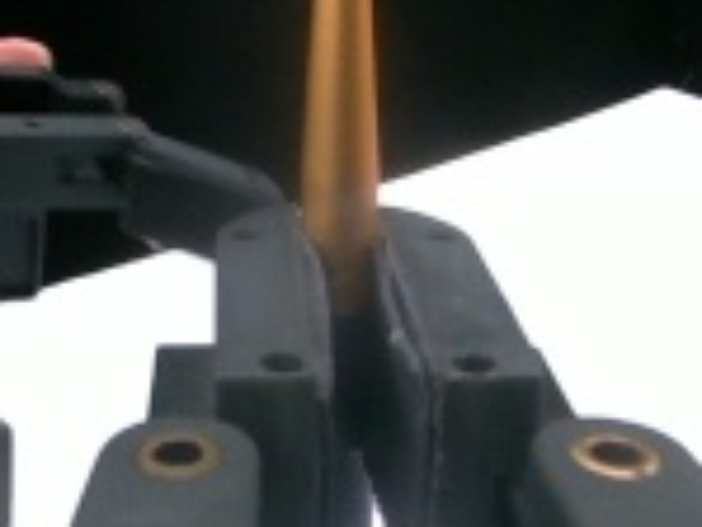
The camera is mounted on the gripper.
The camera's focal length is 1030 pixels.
How far is point column 233, row 72 away from point column 680, row 7, in metres? Just the number. Answer: 0.71
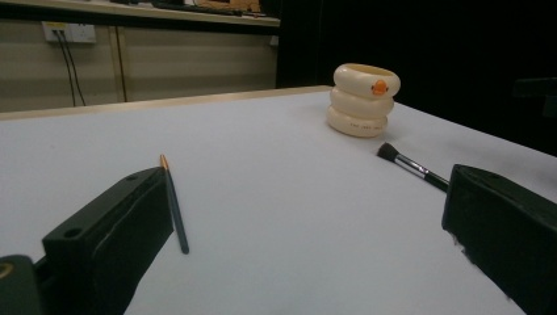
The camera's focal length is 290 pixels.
How far is point column 30, row 59 away from point column 419, row 101, in metres? Just the number. Answer: 1.54
